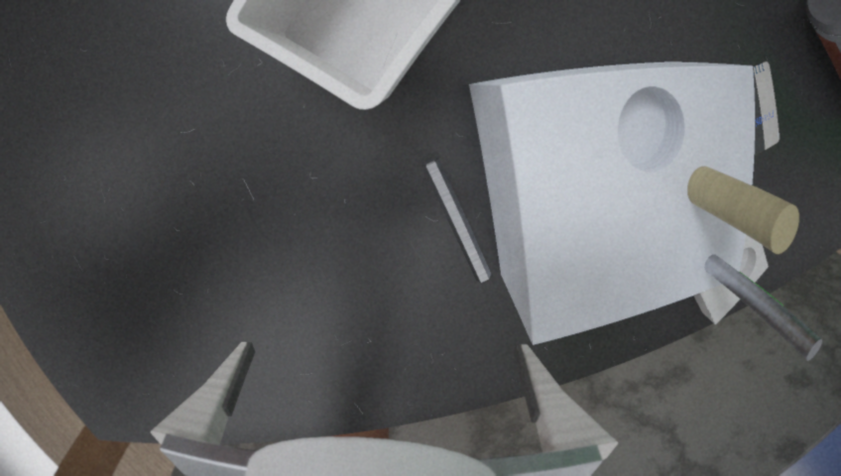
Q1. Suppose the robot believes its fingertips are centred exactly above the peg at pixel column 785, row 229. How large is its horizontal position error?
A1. 130 millimeters

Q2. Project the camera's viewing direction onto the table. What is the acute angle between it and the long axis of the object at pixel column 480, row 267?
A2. 21°

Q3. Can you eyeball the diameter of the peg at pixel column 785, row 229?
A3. 16 millimeters

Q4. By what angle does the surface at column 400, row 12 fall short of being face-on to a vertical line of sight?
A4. 0°

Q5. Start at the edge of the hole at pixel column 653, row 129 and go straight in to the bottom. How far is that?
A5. 12 millimeters

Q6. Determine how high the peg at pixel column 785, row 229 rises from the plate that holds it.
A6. 43 millimeters

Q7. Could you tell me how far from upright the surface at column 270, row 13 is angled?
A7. 0°

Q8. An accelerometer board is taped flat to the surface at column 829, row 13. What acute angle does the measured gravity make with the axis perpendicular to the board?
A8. 90°

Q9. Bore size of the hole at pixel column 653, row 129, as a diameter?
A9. 29 millimeters

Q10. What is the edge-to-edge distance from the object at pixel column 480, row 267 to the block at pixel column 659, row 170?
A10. 6 millimeters

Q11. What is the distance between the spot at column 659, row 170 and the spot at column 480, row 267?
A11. 95 millimeters

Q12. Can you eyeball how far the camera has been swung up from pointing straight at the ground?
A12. 23°

